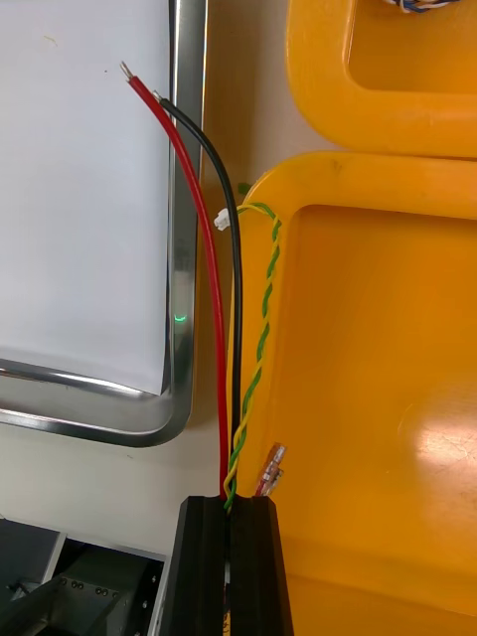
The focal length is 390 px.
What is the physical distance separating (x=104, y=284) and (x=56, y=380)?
7.5 centimetres

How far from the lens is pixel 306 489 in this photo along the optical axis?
0.250 metres

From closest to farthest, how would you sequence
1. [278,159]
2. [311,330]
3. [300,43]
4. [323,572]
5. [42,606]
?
[300,43] → [278,159] → [311,330] → [323,572] → [42,606]

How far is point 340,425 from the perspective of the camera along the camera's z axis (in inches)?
8.90

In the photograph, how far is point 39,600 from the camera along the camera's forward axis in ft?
1.557

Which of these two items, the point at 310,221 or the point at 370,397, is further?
the point at 370,397

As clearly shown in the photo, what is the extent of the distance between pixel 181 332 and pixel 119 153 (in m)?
0.090

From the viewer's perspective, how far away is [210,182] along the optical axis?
18.5cm

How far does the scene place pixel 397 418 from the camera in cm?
21.7

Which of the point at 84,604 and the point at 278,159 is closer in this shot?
the point at 278,159

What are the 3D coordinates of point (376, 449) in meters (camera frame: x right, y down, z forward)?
(0.085, 0.077, 0.228)

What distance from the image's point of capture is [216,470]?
26.3 cm

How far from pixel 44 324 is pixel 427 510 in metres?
0.260

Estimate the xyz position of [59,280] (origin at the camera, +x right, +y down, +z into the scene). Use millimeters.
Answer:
(-96, -21, 219)

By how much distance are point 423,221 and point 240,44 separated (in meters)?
0.109

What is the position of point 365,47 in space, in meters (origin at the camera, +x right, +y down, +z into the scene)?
(0.053, -0.106, 0.152)

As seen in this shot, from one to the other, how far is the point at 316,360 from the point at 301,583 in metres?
0.185

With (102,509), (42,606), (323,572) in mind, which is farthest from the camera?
(42,606)

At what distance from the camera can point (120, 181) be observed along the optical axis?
190mm

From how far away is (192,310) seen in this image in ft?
0.617

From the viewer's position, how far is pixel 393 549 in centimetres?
25.7

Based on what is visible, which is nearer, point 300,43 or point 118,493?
point 300,43

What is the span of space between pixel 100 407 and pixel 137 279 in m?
0.081
